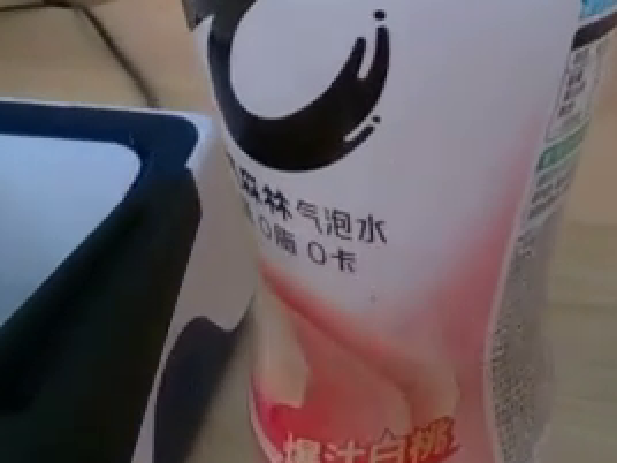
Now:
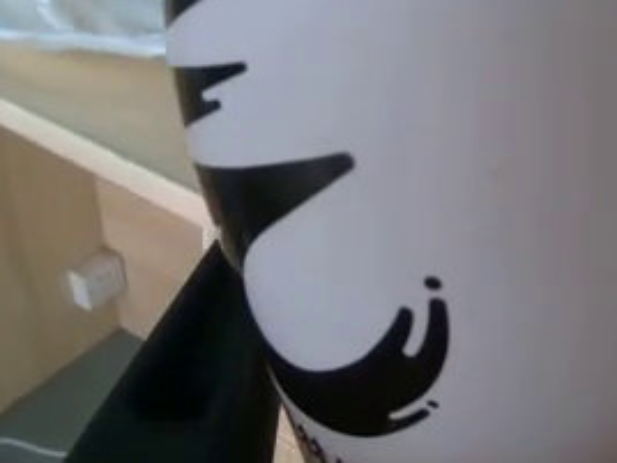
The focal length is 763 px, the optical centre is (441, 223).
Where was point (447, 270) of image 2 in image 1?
moved
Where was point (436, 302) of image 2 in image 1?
moved
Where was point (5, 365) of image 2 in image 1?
out of view
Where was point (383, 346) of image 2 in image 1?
on the gripper
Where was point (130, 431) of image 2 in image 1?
on the gripper
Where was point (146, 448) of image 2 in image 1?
on the gripper
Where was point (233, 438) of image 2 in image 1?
on the gripper
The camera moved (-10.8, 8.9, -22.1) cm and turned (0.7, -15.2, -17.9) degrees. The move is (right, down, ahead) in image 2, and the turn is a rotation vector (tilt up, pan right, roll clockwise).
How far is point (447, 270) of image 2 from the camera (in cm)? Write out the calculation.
Match in image 1: it moved, so can't triangulate
Depth by eye ≈ 6.6 cm
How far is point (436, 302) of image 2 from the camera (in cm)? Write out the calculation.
Match in image 1: it moved, so can't triangulate
Depth by eye ≈ 6.8 cm
